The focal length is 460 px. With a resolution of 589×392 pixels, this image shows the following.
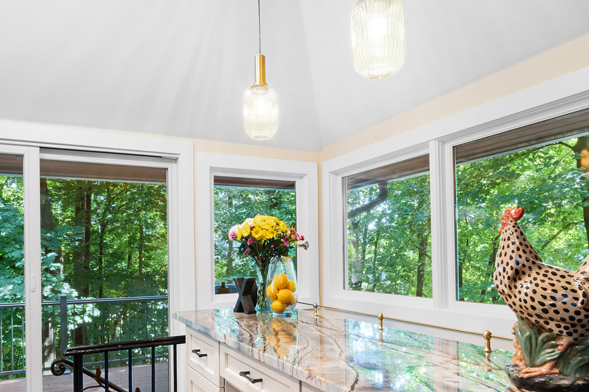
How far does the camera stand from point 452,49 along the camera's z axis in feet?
7.12

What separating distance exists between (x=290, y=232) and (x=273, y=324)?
526mm

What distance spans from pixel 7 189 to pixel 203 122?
119 cm

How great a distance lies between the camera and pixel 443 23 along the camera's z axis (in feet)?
6.96

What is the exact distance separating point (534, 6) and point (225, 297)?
7.55 feet

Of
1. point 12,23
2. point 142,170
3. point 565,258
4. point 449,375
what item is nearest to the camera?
point 449,375

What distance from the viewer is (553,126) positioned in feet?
6.42

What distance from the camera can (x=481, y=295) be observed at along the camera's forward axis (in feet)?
7.13

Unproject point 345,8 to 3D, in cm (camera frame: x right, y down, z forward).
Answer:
(26, -93, 242)

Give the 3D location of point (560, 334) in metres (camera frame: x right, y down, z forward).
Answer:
(0.49, 0.26, 0.82)

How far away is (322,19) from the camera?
2.60 meters

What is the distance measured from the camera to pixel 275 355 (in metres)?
1.20

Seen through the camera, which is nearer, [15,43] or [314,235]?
[15,43]

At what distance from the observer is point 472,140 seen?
2.30 meters

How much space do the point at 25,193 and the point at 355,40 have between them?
86.0 inches

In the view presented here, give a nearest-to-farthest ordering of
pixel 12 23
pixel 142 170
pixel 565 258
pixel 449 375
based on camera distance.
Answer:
pixel 449 375 → pixel 565 258 → pixel 12 23 → pixel 142 170

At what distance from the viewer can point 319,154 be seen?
136 inches

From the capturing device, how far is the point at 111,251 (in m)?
2.86

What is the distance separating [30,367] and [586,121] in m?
2.99

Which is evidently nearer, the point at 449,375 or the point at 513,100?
the point at 449,375

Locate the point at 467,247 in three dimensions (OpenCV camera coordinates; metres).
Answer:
(0.86, 0.26, 2.27)

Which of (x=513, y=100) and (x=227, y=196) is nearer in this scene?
(x=513, y=100)

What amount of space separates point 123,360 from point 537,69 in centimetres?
273
